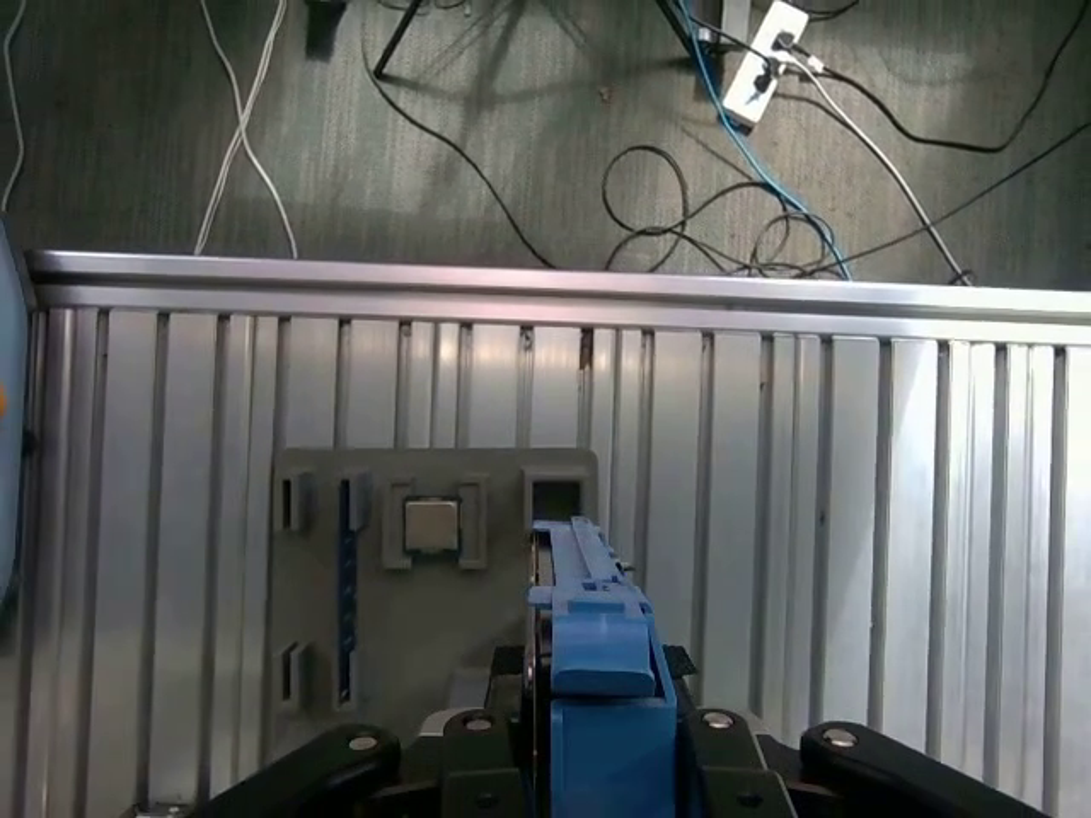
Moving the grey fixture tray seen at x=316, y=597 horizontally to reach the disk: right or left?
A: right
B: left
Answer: A: right
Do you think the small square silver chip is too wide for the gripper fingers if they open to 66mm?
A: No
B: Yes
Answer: A: No
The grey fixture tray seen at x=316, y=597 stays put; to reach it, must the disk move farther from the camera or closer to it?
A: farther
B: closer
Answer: A: farther
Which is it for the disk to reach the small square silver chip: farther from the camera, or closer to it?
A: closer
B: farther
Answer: B: farther
